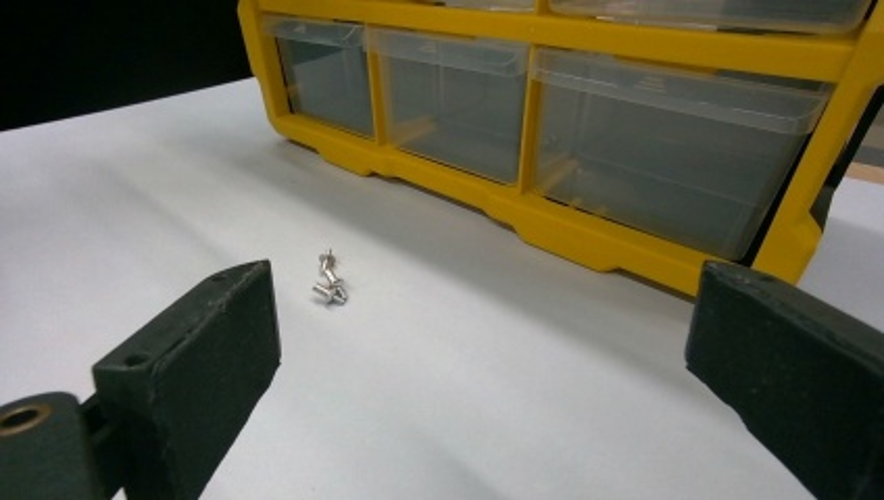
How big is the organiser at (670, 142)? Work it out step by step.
Actual size ≈ 11.0 cm
Edges: (540, 130), (784, 175)
Size in pixels = sqrt((784 - 540)^2 + (175 - 130)^2) = 248 px
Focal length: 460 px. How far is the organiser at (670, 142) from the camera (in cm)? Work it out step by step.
Depth = focal length * actual size / size in pixels = 460 * 11.0 / 248 = 20.4 cm
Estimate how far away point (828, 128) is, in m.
0.15
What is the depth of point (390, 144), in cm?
32.6
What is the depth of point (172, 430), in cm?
6.1
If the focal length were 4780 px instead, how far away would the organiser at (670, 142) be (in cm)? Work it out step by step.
Depth = focal length * actual size / size in pixels = 4780 * 11.0 / 248 = 212.0 cm
